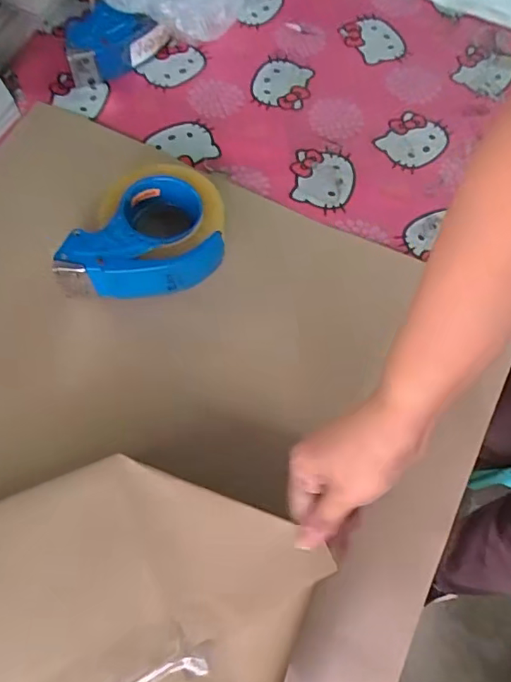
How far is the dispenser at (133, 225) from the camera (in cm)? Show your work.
Endpoints: (53, 254), (224, 254)
Real span ≈ 17.6 cm
Apparent span = 224 - 53 = 171 px
Focal length ≈ 520 px
Depth = focal length × real span / apparent span = 520 × 17.6 / 171 = 53.5 cm
